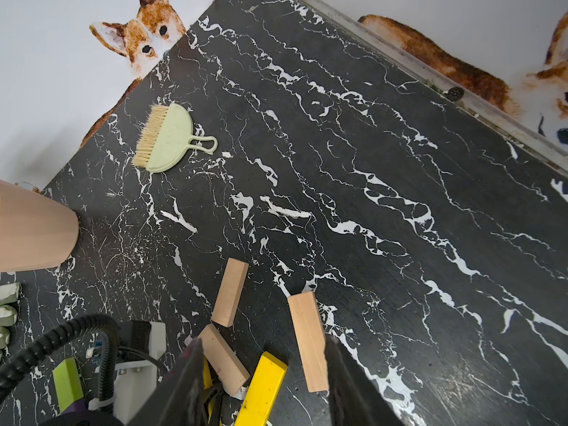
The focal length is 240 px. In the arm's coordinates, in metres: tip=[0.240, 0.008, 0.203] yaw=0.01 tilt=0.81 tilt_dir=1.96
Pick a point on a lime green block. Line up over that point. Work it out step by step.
Lime green block: at (67, 378)
Going straight down, the gripper lands at: (330, 310)
Gap right in the image ≈ -0.385 m
Gap up in the image ≈ -0.102 m
Image right, in the arm's axes = (cos(yaw), sin(yaw)) = (cos(0.01), sin(0.01)) = (1.000, 0.010)
Image up, in the arm's axes = (-sin(yaw), cos(yaw)) = (-0.010, 1.000)
Move = gap right * image right + gap up * image up = -0.385 * (1.000, 0.010) + (-0.102) * (-0.010, 1.000) = (-0.384, -0.106) m
New position = tip + move = (0.240, 0.008) + (-0.384, -0.106) = (-0.144, -0.098) m
Length of the move = sqrt((-0.384)^2 + (-0.106)^2) = 0.398 m
Lined up before the move (within 0.02 m)? 0.398 >= 0.02, so no
